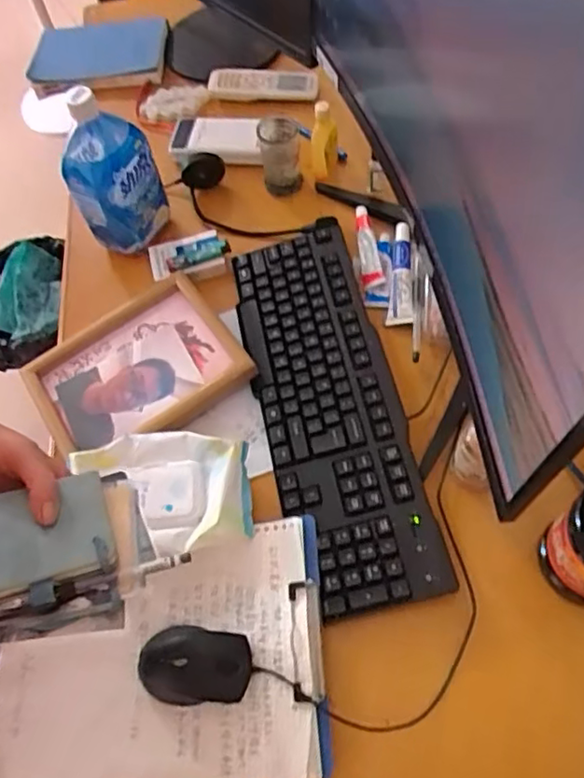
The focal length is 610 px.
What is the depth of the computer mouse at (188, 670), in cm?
54.1
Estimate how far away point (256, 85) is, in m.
0.930
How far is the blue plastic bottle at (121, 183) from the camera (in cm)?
75.1
